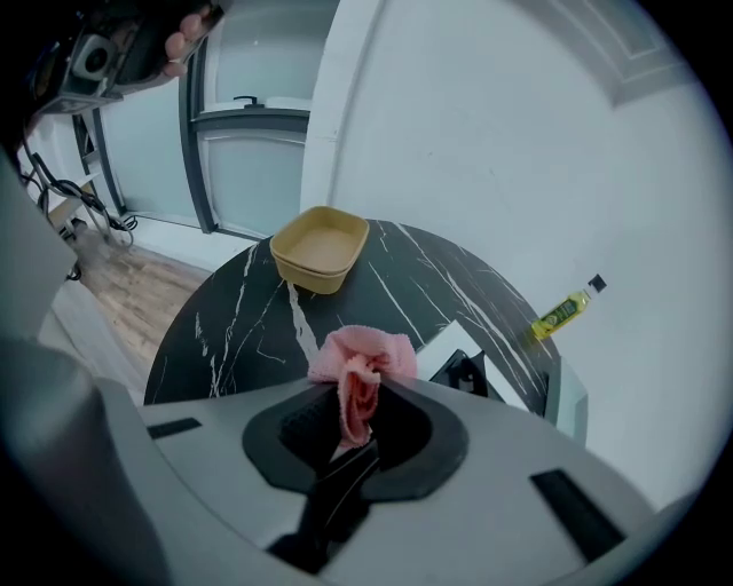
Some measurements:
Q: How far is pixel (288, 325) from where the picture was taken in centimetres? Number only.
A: 20.6
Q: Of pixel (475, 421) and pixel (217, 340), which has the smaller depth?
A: pixel (475, 421)
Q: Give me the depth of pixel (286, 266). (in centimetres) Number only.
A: 21.6
